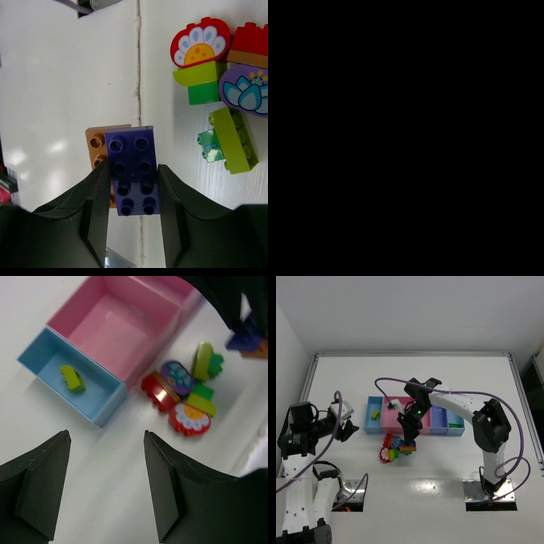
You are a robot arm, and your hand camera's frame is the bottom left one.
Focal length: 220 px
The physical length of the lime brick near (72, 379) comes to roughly 50mm.
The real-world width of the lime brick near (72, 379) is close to 27mm.
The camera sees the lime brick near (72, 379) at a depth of 363mm.
